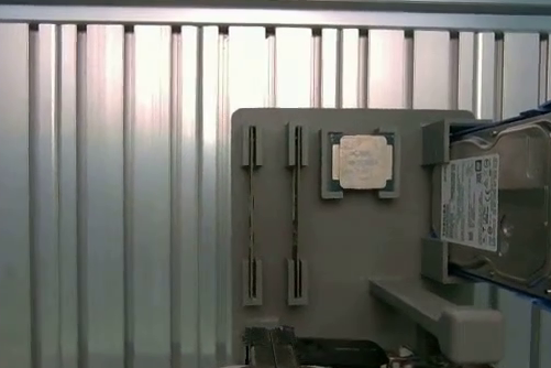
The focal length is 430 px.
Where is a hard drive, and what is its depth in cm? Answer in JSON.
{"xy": [515, 188], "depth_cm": 25.4}
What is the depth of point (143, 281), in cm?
36.9
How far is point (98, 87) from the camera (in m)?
0.366
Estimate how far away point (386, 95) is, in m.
0.371
